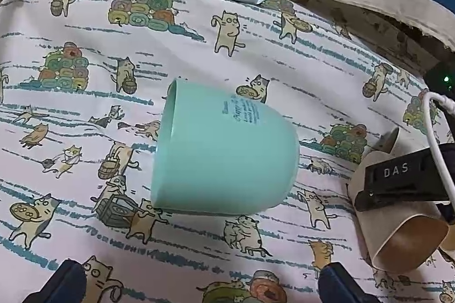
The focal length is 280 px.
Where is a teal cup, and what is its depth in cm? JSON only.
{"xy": [227, 153], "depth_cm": 15.7}
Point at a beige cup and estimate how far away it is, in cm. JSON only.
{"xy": [404, 232], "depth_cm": 19.4}
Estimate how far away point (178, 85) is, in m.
0.159
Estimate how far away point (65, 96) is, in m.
0.314
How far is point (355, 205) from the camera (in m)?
0.233
